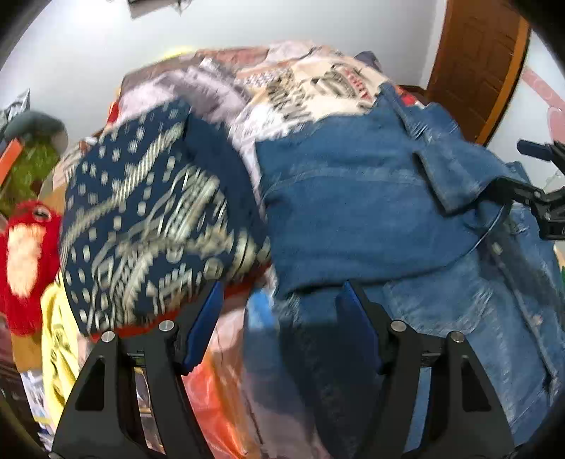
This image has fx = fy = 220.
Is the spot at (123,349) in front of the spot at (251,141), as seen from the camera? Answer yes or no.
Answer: Yes
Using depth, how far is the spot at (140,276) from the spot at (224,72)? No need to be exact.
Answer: 496 millimeters or so.
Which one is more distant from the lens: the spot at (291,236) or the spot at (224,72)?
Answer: Farther: the spot at (224,72)
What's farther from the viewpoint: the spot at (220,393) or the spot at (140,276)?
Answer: The spot at (220,393) is deeper.
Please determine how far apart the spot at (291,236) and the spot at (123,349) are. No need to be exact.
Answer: Just about 129 millimeters.
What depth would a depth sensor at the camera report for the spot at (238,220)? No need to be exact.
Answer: Estimated at 176 millimeters.
